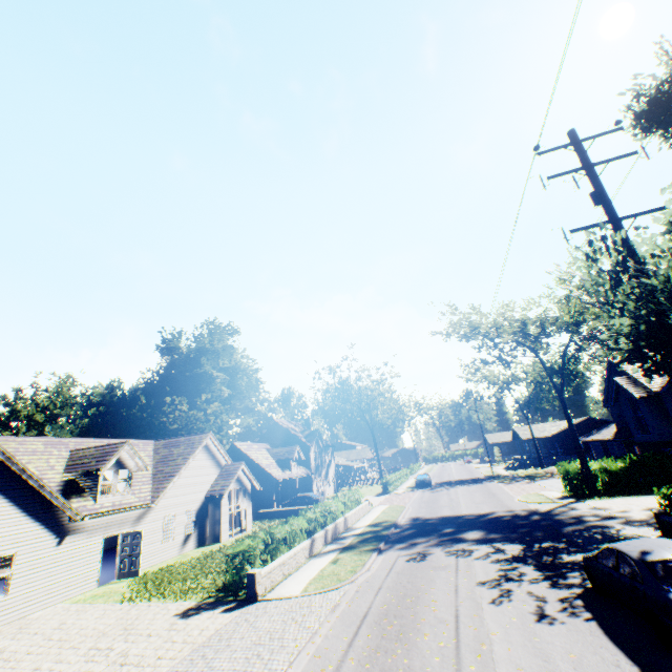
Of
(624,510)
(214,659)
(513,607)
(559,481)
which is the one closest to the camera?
(214,659)

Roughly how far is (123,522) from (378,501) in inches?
979

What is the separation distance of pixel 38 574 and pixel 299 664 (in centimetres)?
1383

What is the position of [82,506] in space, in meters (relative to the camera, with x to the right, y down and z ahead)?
(-12.83, 8.63, 17.00)

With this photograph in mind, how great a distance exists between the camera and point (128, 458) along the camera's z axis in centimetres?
2003

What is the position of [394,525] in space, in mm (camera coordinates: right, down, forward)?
(3870, 12586, 22312)

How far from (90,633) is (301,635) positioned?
7.80 m

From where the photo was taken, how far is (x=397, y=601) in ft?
36.1

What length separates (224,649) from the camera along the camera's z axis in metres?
9.23

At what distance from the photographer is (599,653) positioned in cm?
725

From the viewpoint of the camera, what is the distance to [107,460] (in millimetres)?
18297

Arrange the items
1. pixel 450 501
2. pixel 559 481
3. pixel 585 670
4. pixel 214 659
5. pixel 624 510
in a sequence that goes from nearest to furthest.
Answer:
pixel 585 670 < pixel 214 659 < pixel 624 510 < pixel 450 501 < pixel 559 481

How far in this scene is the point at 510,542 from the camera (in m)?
15.9

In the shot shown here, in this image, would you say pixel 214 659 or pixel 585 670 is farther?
pixel 214 659

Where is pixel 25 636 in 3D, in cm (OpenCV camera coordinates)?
(-1092, 1058, 1182)

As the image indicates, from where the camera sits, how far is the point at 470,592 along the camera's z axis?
1097cm

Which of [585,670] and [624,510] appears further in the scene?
[624,510]

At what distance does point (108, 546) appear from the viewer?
2748 cm

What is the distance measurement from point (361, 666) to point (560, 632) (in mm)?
4896

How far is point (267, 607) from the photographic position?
38.4 feet

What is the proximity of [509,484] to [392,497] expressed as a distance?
12.7 metres

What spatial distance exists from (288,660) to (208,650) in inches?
104

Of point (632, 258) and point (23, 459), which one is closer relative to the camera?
point (632, 258)
